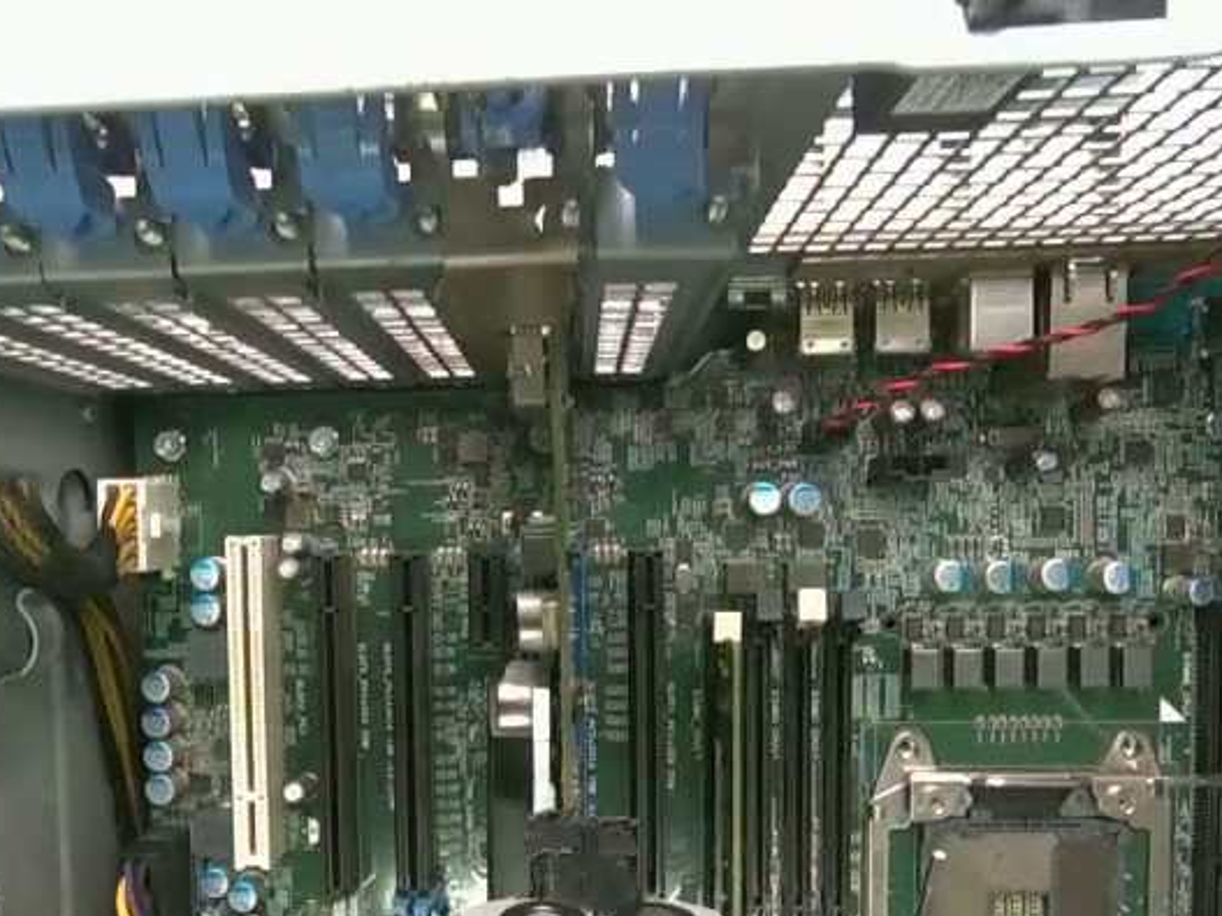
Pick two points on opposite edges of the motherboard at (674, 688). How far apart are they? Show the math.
True size ≈ 27.1 cm
Edge pixels: (151, 704), (1200, 673)
Size in the image = sqrt((1200 - 151)^2 + (704 - 673)^2) = 1049 px
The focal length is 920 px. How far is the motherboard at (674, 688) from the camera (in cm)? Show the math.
Depth = focal length * true size / size in the image = 920 * 27.1 / 1049 = 23.8 cm
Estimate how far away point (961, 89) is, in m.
0.096
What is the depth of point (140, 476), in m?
0.243
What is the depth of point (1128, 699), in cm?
23.1
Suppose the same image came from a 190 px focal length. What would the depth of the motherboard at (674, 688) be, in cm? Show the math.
Depth = focal length * true size / size in the image = 190 * 27.1 / 1049 = 4.9 cm
